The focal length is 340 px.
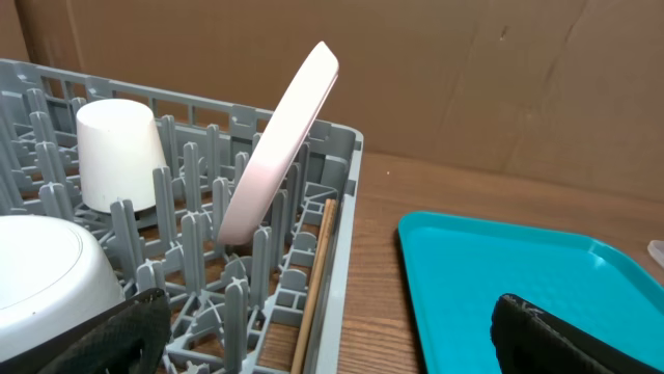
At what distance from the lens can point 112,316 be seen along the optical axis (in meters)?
0.074

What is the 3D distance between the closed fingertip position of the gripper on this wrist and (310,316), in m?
0.172

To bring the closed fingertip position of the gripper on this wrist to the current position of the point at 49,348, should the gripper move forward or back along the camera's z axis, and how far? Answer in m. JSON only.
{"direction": "back", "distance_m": 0.034}

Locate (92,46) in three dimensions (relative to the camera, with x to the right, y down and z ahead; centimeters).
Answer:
(-39.9, -23.5, 55.4)

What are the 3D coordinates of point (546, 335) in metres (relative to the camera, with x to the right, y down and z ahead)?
(0.047, 0.032, 0.073)

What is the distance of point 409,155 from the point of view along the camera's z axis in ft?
2.049

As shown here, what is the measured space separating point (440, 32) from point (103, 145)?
473mm

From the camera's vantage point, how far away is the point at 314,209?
0.411 m

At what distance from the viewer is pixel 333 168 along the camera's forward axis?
0.436 meters

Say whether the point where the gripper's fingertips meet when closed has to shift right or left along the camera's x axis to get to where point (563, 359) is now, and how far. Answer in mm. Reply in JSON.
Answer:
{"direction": "right", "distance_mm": 48}

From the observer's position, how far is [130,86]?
415 mm

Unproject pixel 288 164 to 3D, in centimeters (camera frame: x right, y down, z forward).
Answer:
(-2.8, -1.5, 21.2)

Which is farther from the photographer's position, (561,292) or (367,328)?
(561,292)

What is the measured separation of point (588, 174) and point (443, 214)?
0.394m

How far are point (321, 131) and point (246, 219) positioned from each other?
22.4 centimetres

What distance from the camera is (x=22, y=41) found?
55.7cm

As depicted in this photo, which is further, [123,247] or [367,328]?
[367,328]

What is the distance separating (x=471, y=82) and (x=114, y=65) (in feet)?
1.972

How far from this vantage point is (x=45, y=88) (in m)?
0.431

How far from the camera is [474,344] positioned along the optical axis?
29.2cm

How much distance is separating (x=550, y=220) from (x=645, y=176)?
0.290m

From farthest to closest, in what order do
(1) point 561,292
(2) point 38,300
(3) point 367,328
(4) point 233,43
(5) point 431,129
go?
(5) point 431,129 > (4) point 233,43 > (1) point 561,292 > (3) point 367,328 > (2) point 38,300

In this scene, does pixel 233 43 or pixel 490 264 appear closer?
pixel 490 264

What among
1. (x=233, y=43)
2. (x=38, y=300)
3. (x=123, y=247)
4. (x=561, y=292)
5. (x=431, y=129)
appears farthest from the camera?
(x=431, y=129)

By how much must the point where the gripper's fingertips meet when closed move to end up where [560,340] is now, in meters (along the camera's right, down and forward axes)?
(0.048, -0.002, -0.027)

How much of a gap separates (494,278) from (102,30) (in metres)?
0.678

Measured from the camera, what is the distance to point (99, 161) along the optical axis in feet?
0.927
